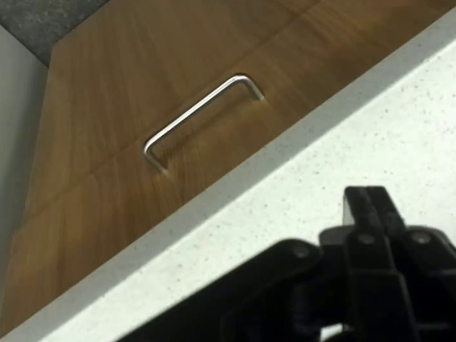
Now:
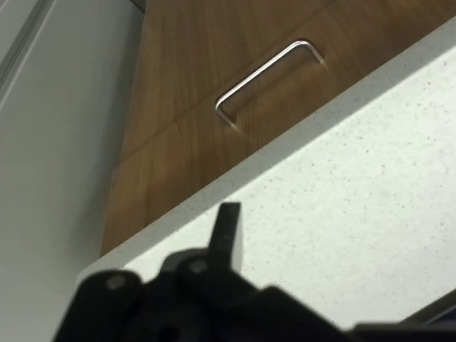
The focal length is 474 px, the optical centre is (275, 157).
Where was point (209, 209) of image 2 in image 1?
[144, 266]
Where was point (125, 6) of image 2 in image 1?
[26, 59]
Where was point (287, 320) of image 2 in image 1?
on the gripper
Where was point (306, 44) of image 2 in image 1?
[244, 79]
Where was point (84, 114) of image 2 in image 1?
out of view
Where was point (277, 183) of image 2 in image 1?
[225, 230]
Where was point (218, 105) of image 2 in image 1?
[146, 148]
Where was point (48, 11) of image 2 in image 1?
out of view
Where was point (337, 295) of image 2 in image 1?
out of view
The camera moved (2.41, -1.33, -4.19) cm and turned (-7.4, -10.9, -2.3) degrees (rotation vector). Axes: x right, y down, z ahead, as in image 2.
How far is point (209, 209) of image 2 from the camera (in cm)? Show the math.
Match in image 1: (144, 266)
Lens distortion: small
Corrected for the turn = (144, 266) rotated by (7.4, 10.9, 2.3) degrees = (236, 197)
Shift in x = 236 - 209 = 27 px
Pixels from centre = 236 - 275 = -39 px
Depth = (focal length * move right - pixels from centre * move ahead) / shift = (474 * 2.41 - (-39) * (-4.19)) / 27 = (1142.34 - 163.41) / 27 = 978.93 / 27 = 36.3 cm
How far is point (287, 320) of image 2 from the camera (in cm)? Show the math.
Match in image 1: it moves with the camera, so can't triangulate
Depth by eye ~ 8.9 cm
